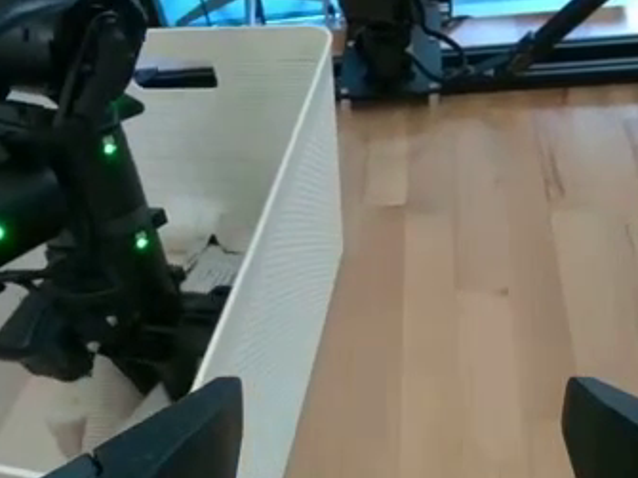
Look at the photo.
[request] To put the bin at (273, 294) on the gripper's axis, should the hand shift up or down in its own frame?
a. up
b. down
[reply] b
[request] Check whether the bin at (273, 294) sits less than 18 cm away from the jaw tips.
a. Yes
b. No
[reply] b
